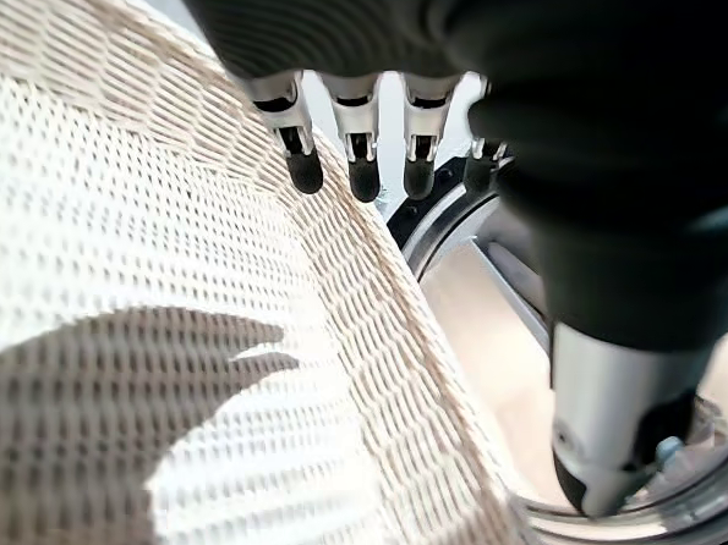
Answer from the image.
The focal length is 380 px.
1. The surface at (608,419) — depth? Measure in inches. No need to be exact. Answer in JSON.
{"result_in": 3}
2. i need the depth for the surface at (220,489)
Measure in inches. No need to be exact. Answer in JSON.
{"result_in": 6}
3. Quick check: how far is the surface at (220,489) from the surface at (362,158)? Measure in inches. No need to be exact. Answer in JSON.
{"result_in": 6}
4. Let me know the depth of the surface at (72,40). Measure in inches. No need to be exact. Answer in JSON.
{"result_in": 8}
